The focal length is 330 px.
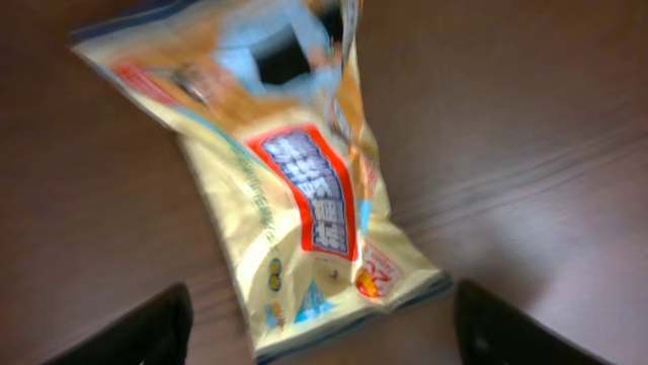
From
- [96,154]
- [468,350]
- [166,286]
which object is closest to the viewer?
[468,350]

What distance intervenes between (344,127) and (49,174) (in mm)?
184

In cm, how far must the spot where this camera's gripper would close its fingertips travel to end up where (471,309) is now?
4.0

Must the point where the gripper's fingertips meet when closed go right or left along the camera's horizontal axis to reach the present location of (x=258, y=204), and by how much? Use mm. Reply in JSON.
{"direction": "left", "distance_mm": 38}

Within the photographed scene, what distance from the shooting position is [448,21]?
215mm

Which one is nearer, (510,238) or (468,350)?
(468,350)

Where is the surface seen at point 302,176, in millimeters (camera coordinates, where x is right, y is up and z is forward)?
(-13, 3, 183)

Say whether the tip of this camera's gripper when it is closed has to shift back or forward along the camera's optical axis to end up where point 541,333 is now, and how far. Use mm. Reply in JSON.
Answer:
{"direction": "back", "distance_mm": 32}

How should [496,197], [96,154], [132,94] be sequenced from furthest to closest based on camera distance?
[496,197] > [96,154] > [132,94]

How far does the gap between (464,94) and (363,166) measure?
0.319 feet

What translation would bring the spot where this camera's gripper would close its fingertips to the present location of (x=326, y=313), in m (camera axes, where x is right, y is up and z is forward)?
(0.002, -0.046, 0.104)

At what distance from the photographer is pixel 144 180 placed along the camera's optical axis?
20.8 centimetres

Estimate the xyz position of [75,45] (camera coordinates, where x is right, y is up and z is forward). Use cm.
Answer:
(-14.4, 8.0, 18.8)

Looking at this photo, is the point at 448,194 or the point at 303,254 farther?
the point at 448,194

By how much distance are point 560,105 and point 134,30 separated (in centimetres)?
27.5

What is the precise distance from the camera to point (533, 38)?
0.225 meters

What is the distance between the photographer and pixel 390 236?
211 millimetres

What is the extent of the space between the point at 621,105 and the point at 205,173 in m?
0.302

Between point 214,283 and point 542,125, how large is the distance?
0.260 m

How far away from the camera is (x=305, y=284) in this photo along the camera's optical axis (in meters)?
0.198

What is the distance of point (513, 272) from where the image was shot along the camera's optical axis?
0.257 metres

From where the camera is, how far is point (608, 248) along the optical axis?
10.46 inches

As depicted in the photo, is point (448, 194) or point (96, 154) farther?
point (448, 194)

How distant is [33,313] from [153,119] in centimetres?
15.2

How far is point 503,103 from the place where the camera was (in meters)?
0.231

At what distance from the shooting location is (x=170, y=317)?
82 mm

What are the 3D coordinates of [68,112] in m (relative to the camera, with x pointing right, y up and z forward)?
(-0.154, 0.042, 0.195)
